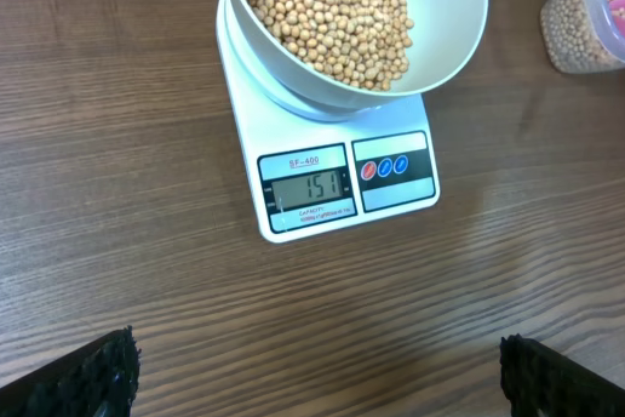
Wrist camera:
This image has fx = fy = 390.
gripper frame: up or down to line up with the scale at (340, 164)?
Down.

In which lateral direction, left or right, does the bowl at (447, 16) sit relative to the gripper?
Right.

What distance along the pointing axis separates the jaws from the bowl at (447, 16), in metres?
Around 0.238 m.

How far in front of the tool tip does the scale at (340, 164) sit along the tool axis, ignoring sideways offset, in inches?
Around 8.2 in.

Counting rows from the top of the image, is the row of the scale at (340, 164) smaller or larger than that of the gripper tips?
Smaller.

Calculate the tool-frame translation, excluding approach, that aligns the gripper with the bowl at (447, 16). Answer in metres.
Right by 0.082 m, then up by 0.077 m.

